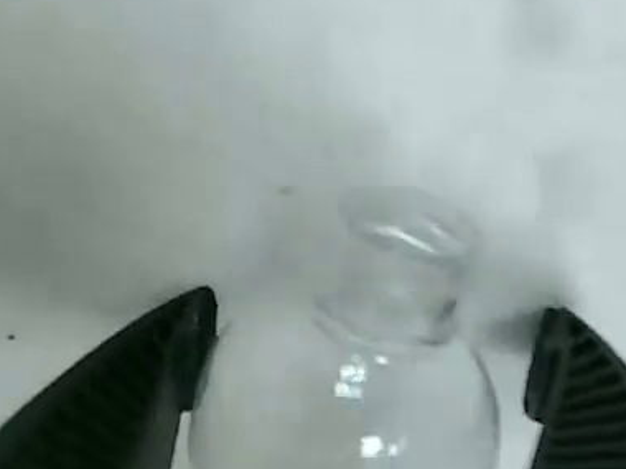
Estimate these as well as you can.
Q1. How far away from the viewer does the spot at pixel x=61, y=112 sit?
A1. 0.12 m

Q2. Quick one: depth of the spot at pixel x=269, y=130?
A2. 0.12 m

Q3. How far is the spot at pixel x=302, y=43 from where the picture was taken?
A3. 0.12 m

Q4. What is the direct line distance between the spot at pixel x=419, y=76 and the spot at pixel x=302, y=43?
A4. 0.02 m

